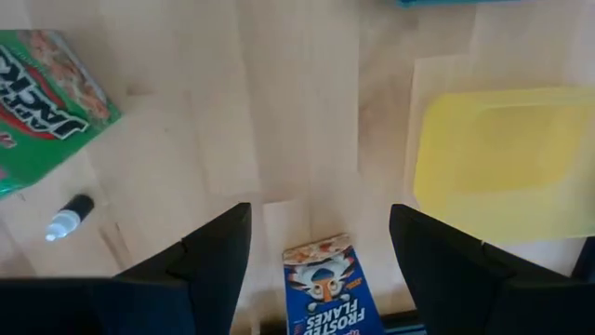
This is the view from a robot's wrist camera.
(1) If the camera had to face the green carton near (59, 111) squarely, which way would it rotate, left or right?
Options: left | right
Solution: left
(2) Which side of the small bottle near (67, 220) do I nudge, left or right, so it ends up closer to the middle of the image?
Options: right | left
Solution: left
